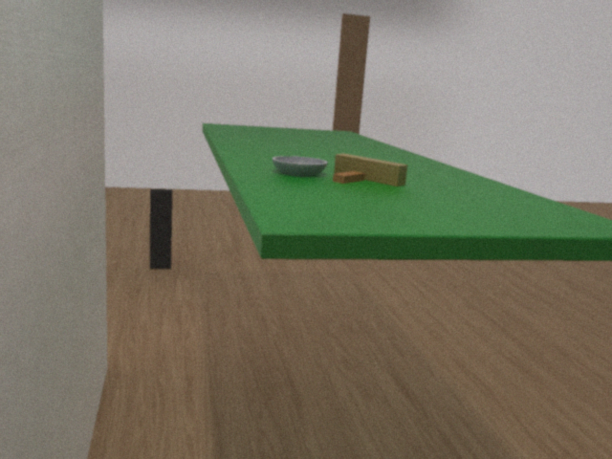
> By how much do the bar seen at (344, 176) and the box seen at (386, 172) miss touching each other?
approximately 0.8 centimetres
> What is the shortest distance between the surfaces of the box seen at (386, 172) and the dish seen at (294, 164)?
approximately 2.4 centimetres
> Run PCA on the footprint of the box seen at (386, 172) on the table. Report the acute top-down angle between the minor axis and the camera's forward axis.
approximately 44°
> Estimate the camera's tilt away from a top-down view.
approximately 76°
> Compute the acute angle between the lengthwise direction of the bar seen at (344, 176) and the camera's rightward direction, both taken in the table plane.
approximately 51°
